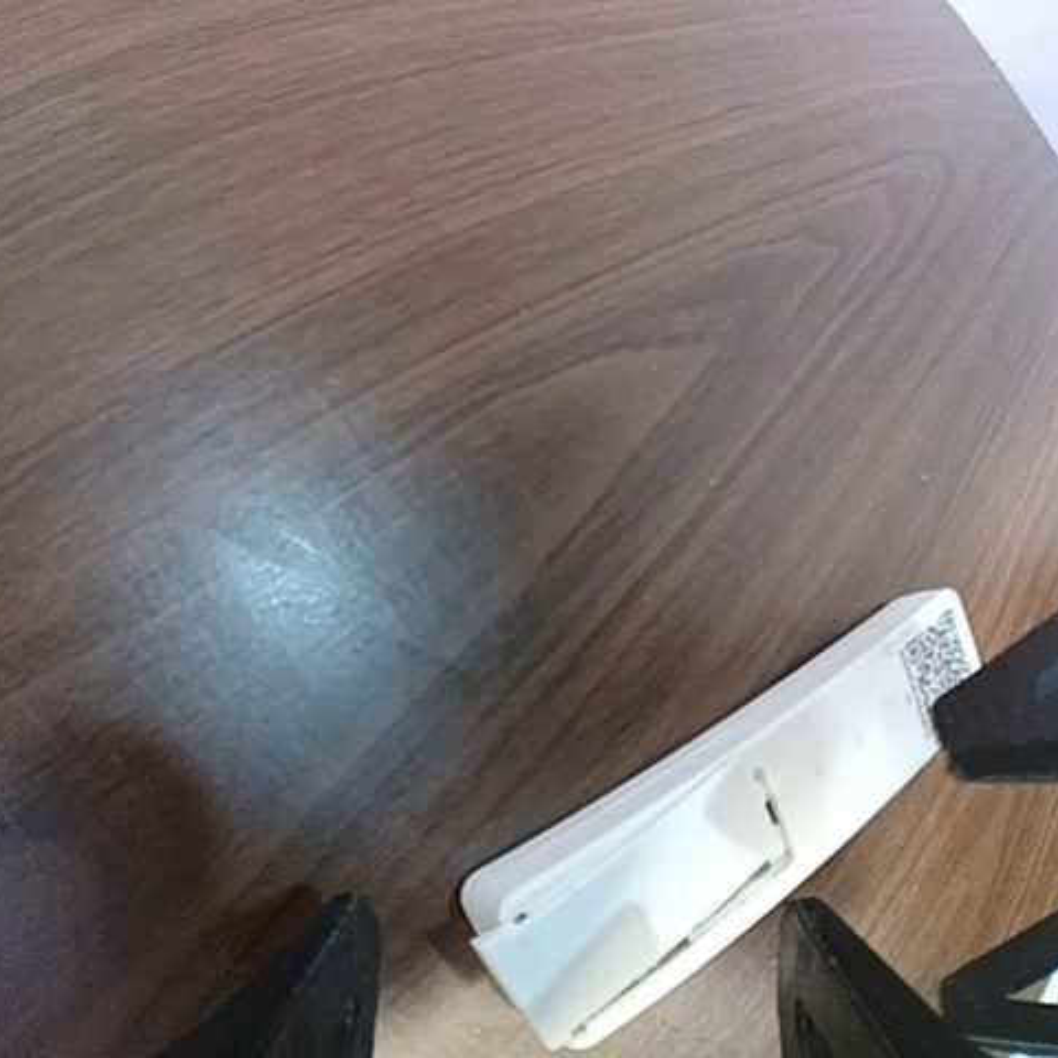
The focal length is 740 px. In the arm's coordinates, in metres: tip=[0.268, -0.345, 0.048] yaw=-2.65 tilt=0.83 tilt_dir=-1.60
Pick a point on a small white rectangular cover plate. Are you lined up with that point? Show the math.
Small white rectangular cover plate: at (622, 898)
Where the gripper would land, going straight down: (516, 908)
Gap right in the image ≈ 0.019 m
Gap up in the image ≈ 0.000 m
Image right, in the arm's axes = (cos(yaw), sin(yaw)) = (cos(-2.65), sin(-2.65)) = (-0.882, -0.472)
Image up, in the arm's axes = (-sin(yaw), cos(yaw)) = (0.472, -0.882)
Move = gap right * image right + gap up * image up = 0.019 * (-0.882, -0.472) + 0.000 * (0.472, -0.882) = (-0.017, -0.009) m
Target = tip + move = (0.268, -0.345) + (-0.017, -0.009) = (0.251, -0.354) m
Distance to move = sqrt((-0.017)^2 + (-0.009)^2) = 0.019 m
Lined up (within 0.02 m)? 0.019 < 0.02, so yes
